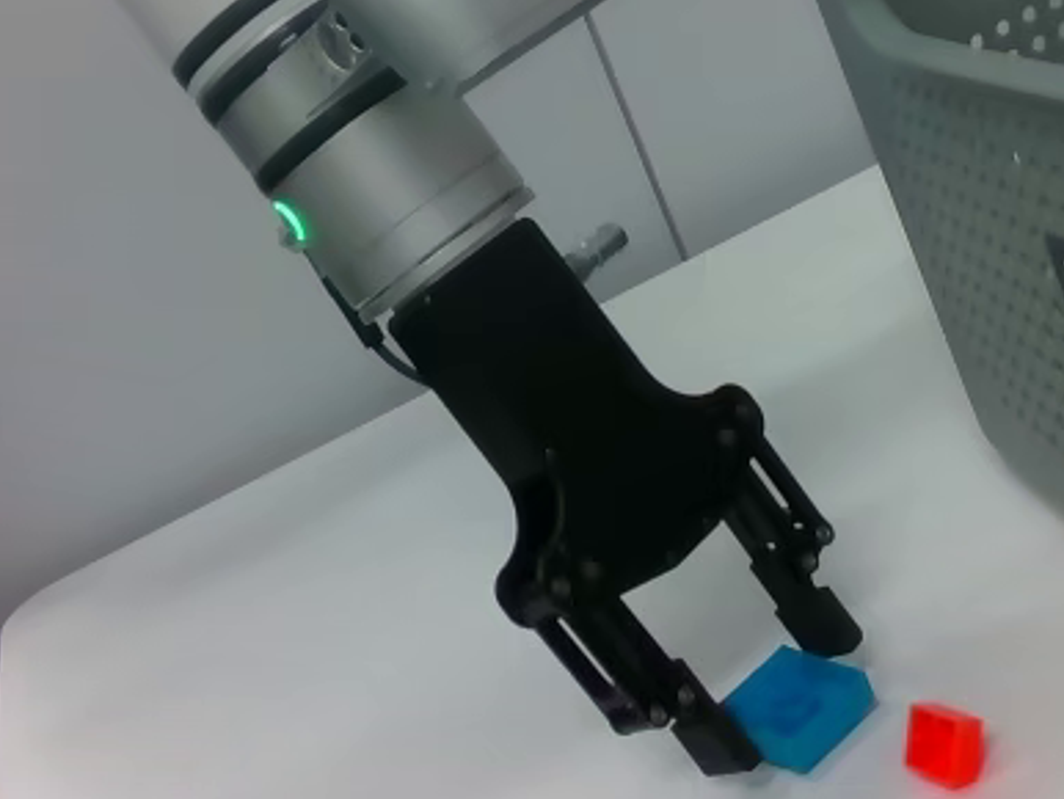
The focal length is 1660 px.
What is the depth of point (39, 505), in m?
0.790
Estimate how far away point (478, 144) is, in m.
0.430
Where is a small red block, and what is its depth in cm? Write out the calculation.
Position in the image: (946, 739)
Endpoints: (939, 784), (952, 708)
Apparent span = √((952 - 939)² + (784 - 708)²) = 77 px
Physical span ≈ 1.9 cm
Depth = focal length × physical span / apparent span = 1660 × 1.9 / 77 = 41.0 cm
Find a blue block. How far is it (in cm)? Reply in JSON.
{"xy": [798, 703], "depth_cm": 45.3}
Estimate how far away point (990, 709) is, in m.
0.440
